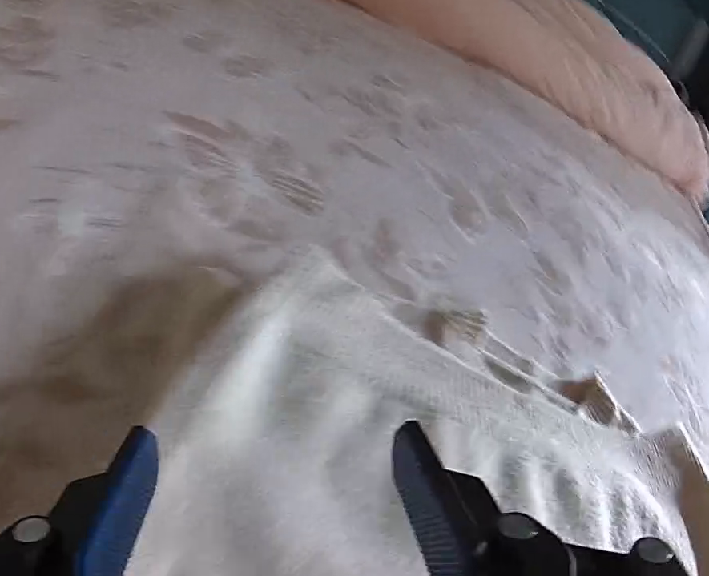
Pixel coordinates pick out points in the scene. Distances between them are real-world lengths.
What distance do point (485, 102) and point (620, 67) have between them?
2.548ft

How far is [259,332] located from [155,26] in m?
0.396

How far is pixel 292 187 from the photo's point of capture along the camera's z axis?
38.7 cm

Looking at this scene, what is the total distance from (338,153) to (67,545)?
0.423 m

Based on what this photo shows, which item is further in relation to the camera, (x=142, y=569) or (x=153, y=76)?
(x=153, y=76)

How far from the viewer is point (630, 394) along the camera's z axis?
456 mm

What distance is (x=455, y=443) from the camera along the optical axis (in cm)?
29.2

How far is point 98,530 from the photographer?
69mm

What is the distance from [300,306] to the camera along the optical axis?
0.300 meters

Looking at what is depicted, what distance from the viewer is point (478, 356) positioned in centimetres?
36.1

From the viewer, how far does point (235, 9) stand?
1.884 ft

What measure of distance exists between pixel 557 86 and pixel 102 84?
100.6 cm

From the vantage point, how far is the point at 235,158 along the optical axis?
37.7cm

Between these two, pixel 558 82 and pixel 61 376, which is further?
pixel 558 82

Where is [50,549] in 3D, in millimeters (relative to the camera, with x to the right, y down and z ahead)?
(-48, 43, 61)

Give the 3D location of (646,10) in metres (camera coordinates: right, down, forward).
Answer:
(1.227, -1.098, 1.496)

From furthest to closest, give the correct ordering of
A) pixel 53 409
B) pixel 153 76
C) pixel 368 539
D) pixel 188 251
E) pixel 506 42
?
pixel 506 42, pixel 153 76, pixel 188 251, pixel 368 539, pixel 53 409
